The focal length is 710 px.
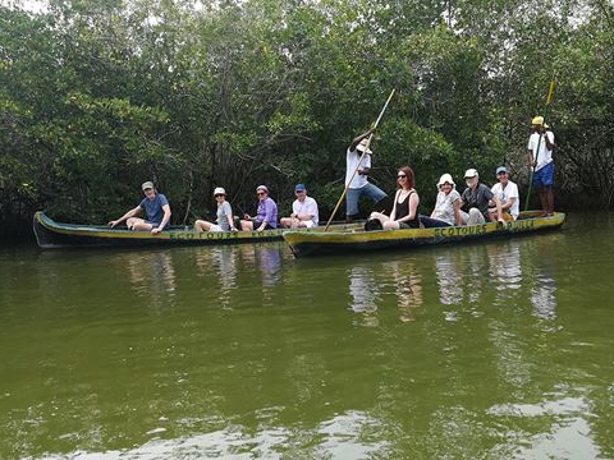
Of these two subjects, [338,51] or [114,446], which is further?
[338,51]

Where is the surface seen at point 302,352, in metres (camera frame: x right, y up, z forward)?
(-0.03, -0.72, 4.20)

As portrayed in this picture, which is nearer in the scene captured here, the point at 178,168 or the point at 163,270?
the point at 163,270

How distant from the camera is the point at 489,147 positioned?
15237mm

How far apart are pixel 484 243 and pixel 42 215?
263 inches

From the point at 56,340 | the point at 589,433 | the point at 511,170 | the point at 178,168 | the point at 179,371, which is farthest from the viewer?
the point at 511,170

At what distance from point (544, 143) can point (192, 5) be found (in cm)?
692

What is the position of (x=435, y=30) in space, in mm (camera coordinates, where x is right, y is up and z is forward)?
(2786, 4338, 15367)

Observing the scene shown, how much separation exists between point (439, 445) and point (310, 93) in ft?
38.6

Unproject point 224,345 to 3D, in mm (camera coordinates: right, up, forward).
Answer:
(-513, -721, 4468)

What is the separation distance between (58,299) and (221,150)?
325 inches

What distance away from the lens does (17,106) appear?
36.5 feet

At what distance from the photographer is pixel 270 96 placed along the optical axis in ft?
45.3

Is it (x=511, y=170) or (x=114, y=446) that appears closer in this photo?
(x=114, y=446)

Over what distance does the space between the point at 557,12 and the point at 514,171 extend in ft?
13.4

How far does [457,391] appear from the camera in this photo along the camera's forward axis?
3.37 metres

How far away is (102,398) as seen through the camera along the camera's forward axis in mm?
3566

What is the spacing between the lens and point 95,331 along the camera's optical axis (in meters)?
5.04

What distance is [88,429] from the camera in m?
3.16

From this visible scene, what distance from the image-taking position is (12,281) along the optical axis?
25.8ft

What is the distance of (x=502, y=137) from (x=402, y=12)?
3967mm

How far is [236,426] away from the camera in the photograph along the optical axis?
312 cm

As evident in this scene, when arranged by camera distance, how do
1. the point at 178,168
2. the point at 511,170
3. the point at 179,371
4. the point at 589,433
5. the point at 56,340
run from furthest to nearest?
the point at 511,170 → the point at 178,168 → the point at 56,340 → the point at 179,371 → the point at 589,433
